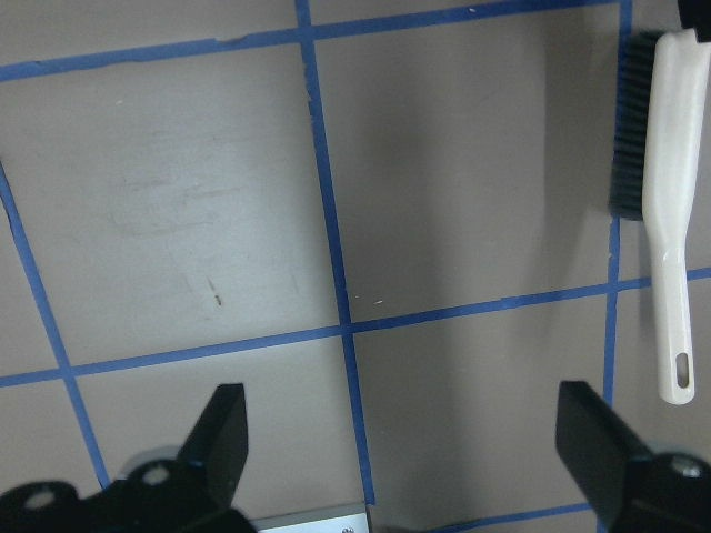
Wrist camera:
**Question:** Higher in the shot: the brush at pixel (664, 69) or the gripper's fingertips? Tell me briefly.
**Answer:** The brush at pixel (664, 69) is higher in the shot.

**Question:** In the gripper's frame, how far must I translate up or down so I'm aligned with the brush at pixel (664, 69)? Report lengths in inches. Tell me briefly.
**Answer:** The gripper should go 5.1 in up.

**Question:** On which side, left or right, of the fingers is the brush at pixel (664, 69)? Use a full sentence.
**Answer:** The side of the gripper that the brush at pixel (664, 69) is on is the right.

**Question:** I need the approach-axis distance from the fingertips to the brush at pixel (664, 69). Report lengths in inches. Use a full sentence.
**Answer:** The forward distance from the fingertips along the gripper's pointing direction to the brush at pixel (664, 69) is 9.2 in.

